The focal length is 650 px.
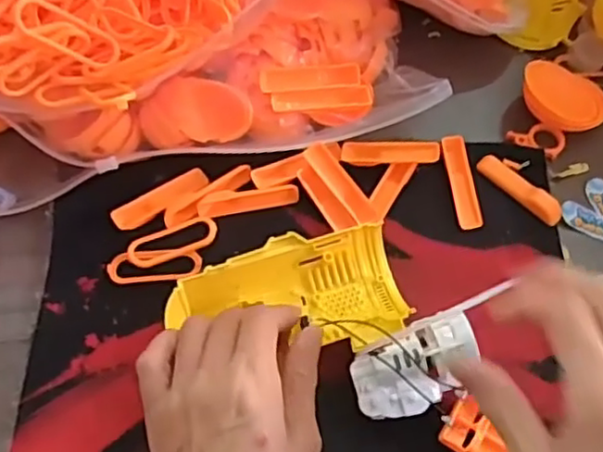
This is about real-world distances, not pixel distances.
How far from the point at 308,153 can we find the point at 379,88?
0.208ft

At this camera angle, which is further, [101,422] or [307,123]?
[307,123]

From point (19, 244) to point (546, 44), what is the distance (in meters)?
0.38

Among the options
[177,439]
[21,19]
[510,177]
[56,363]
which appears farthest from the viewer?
[510,177]

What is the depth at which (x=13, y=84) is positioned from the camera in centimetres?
35.9

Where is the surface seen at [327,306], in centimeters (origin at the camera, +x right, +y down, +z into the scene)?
(1.6, 4.8, 38.9)

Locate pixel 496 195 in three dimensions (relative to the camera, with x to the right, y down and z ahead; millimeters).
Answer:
(127, -20, 419)

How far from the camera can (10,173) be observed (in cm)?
42.4

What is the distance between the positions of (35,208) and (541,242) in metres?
0.32

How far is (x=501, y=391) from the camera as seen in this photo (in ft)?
0.89

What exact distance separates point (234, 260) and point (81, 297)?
0.319 feet

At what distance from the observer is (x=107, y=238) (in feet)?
1.32

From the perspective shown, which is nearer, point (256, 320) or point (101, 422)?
point (256, 320)

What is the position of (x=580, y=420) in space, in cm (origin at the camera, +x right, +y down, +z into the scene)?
(11.0, 7.7, 25.2)

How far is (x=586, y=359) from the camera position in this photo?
0.26 meters

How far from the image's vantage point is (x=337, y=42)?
426 millimetres

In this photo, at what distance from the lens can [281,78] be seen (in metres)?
0.41

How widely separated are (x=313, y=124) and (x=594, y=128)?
0.617 feet

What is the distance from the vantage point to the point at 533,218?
41.1 centimetres

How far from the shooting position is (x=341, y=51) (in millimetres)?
425

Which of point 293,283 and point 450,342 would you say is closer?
point 450,342

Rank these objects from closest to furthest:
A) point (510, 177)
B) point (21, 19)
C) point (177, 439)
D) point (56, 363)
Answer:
1. point (177, 439)
2. point (21, 19)
3. point (56, 363)
4. point (510, 177)

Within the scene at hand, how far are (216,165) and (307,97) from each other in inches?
2.85
